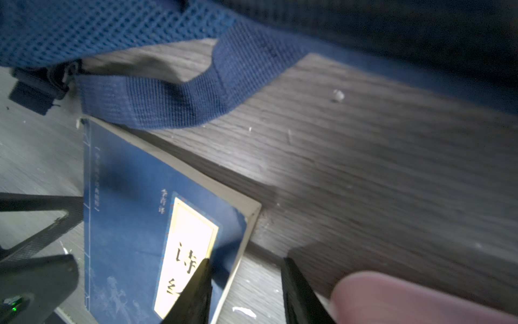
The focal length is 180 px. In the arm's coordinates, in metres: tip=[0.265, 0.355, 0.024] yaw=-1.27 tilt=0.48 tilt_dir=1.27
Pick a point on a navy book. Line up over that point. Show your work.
Navy book: at (164, 218)
Going straight down, the gripper lands at: (257, 257)
Error right in the image ≈ -0.051 m
Error up in the image ≈ 0.019 m
Image right, in the arm's axes = (cos(yaw), sin(yaw)) = (cos(-1.27), sin(-1.27)) = (0.296, -0.955)
Image up, in the arm's axes = (-sin(yaw), cos(yaw)) = (0.955, 0.296)
Move = error right × image right + error up × image up = -0.051 × (0.296, -0.955) + 0.019 × (0.955, 0.296) = (0.003, 0.054) m
Target = tip + move = (0.265, 0.355) + (0.003, 0.054) = (0.268, 0.409) m
Distance to move = √(0.003² + 0.054²) = 0.054 m
Lined up to begin with (within 0.02 m)? 0.054 ≥ 0.02, so no
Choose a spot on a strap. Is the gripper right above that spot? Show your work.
Strap: at (139, 103)
Going straight down, the gripper lands at: (257, 257)
Error right in the image ≈ -0.058 m
Error up in the image ≈ 0.078 m
Image right, in the arm's axes = (cos(yaw), sin(yaw)) = (cos(-1.27), sin(-1.27)) = (0.296, -0.955)
Image up, in the arm's axes = (-sin(yaw), cos(yaw)) = (0.955, 0.296)
Move = error right × image right + error up × image up = -0.058 × (0.296, -0.955) + 0.078 × (0.955, 0.296) = (0.057, 0.078) m
Target = tip + move = (0.265, 0.355) + (0.057, 0.078) = (0.322, 0.433) m
Distance to move = √(0.057² + 0.078²) = 0.097 m
Lined up (within 0.02 m)? 0.097 ≥ 0.02, so no
